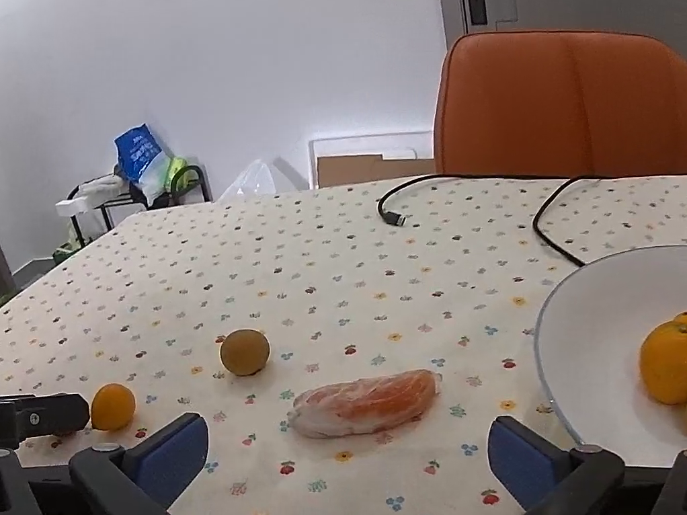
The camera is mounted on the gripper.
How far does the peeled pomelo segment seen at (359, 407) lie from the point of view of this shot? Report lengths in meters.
approx. 0.216 m
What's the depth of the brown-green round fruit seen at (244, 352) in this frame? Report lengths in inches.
approx. 10.7 in
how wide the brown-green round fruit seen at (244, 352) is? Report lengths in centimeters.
approx. 2.8 cm
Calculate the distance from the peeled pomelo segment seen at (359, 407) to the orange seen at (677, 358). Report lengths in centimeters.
approx. 14.3 cm
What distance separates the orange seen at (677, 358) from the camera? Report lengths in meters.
approx. 0.182 m
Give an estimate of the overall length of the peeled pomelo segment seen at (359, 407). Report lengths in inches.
approx. 2.7 in
